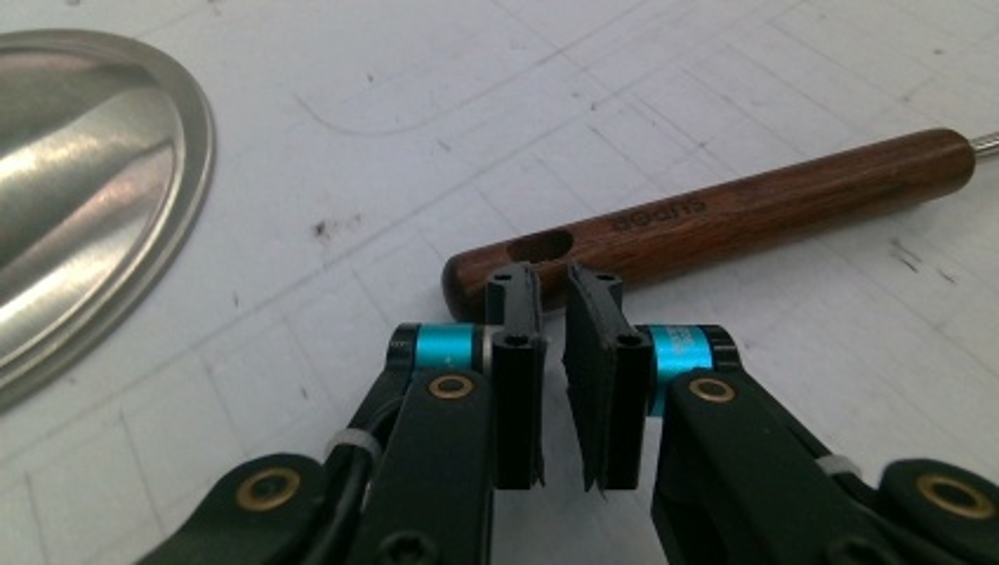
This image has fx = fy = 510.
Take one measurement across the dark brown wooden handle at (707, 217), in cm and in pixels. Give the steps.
Actual size ≈ 1.7 cm
Opposite edges: (701, 191), (719, 260)
Size in the image = √((719 − 701)² + (260 − 191)²) = 71 px
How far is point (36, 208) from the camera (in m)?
0.133
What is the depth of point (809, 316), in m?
0.119
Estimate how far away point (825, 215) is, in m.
0.121
